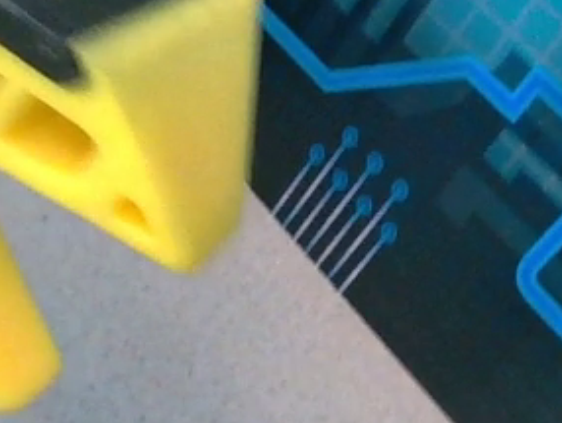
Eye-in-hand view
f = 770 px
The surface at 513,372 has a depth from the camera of 26.2 inches.
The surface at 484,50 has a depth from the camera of 25.9 inches.
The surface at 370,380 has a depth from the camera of 27.2 inches.
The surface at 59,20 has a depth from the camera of 3.4 inches.
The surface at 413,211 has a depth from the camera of 28.1 inches.
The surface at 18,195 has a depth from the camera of 25.3 inches.
